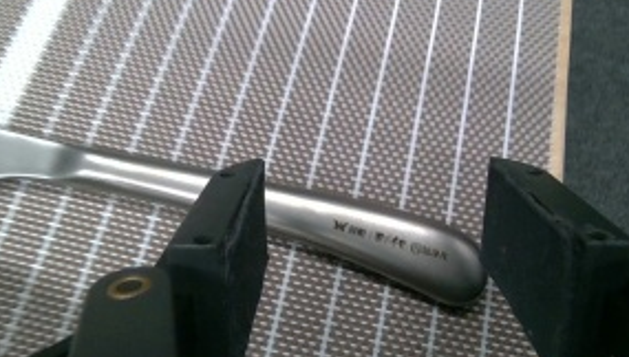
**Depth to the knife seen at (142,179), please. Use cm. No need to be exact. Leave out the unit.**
13

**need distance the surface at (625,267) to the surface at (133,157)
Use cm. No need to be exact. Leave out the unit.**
12

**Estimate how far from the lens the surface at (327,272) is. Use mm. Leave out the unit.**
124

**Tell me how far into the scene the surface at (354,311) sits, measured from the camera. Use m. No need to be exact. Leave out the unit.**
0.12

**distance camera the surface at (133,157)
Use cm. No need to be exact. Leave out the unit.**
13

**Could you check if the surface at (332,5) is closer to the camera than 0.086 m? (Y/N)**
N.

